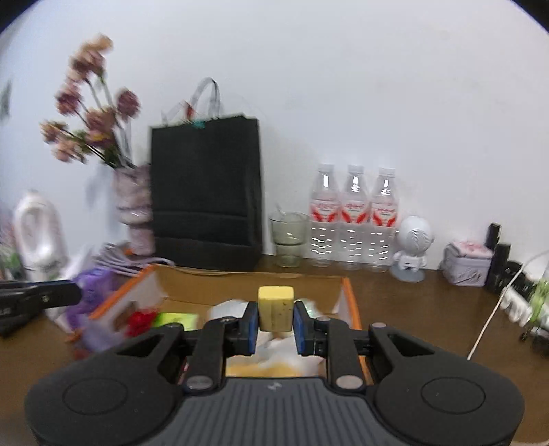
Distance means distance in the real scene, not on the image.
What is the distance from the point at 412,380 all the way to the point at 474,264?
0.557 meters

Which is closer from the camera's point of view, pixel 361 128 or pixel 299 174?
pixel 361 128

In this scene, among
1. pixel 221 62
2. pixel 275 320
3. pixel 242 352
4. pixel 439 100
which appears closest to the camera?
pixel 242 352

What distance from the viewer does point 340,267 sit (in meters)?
0.566

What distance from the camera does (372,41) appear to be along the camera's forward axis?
0.390 m

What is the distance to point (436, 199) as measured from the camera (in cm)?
48.7

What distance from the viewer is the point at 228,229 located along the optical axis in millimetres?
519

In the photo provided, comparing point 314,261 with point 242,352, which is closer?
point 242,352

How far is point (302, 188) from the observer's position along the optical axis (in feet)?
1.857

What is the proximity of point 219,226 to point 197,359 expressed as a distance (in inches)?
18.65

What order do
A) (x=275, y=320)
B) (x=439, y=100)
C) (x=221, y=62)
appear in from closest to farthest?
(x=275, y=320)
(x=439, y=100)
(x=221, y=62)

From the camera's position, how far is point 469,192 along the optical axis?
0.455 meters

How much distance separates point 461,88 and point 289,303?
60.9cm

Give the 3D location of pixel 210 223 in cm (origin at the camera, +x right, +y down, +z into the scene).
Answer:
(-13.7, -4.9, 52.5)

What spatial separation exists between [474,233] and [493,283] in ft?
0.443

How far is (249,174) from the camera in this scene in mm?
477

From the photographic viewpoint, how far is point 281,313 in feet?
0.403

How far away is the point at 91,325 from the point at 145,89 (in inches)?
25.49

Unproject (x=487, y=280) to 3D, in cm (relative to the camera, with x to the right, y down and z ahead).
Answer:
(48.4, 7.6, 43.2)

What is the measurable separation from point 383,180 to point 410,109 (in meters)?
0.177

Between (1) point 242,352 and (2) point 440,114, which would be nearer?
(1) point 242,352

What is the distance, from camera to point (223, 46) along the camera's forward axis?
0.471m

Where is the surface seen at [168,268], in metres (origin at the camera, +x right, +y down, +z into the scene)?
(-0.187, 0.037, 0.416)
